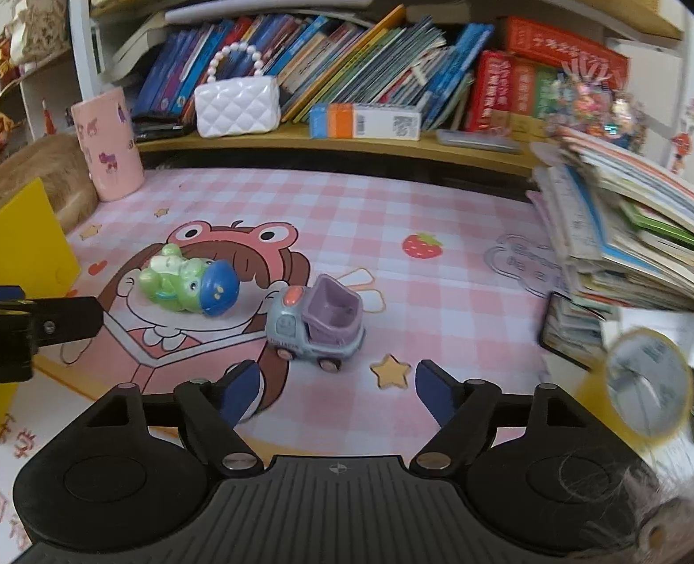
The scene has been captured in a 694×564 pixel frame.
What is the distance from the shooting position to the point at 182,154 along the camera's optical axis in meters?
0.478

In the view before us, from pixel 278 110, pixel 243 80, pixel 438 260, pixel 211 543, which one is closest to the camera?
pixel 211 543

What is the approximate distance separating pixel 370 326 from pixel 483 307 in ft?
0.304

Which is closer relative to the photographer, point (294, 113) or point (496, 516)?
point (496, 516)

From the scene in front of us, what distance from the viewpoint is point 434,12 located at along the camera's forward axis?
0.354 metres

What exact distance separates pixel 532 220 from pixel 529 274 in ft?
0.371

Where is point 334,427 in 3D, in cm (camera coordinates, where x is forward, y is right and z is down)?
(17.4, -0.7, 8.2)

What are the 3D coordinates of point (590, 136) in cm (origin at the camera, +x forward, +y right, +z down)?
(23.8, 24.3, -14.4)

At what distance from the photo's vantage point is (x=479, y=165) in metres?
0.391

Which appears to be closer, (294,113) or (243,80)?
(243,80)

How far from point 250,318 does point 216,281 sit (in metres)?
0.039

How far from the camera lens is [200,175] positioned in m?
0.432

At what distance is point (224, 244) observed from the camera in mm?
302

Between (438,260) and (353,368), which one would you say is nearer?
(353,368)

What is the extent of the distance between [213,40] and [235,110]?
0.493 ft

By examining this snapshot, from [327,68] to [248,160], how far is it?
18.2 cm

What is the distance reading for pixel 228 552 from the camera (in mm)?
33

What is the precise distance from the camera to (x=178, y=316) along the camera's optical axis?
0.233 meters

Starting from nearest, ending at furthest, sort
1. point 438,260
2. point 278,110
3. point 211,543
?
1. point 211,543
2. point 438,260
3. point 278,110

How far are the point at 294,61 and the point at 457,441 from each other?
0.501m

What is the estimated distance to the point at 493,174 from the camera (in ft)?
1.349

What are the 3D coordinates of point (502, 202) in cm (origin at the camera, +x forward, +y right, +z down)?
(37.5, 19.6, -10.0)

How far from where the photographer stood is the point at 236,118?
0.415 meters
